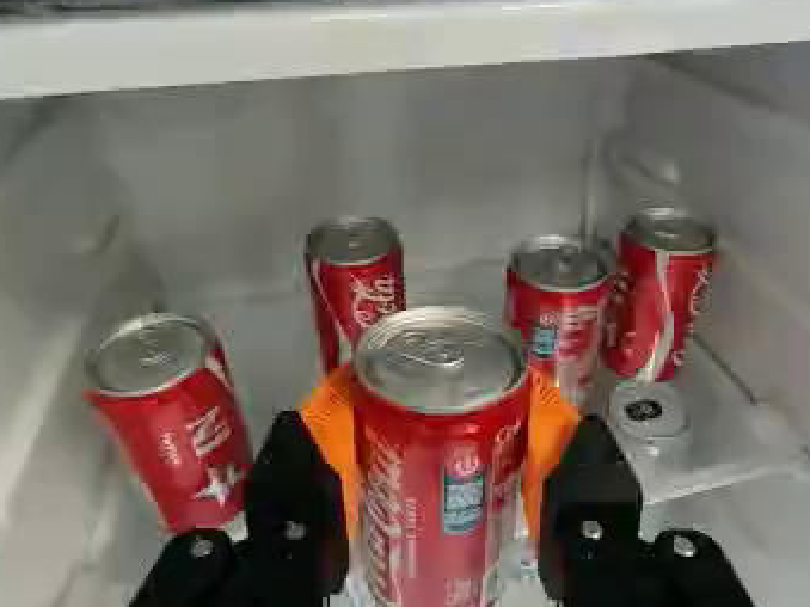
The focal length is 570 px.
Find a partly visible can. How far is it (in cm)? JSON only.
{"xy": [555, 273], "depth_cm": 30.7}
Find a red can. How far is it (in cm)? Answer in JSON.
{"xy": [667, 254], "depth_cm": 32.1}
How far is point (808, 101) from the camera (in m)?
0.290
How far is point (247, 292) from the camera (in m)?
0.480
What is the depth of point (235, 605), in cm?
11.6
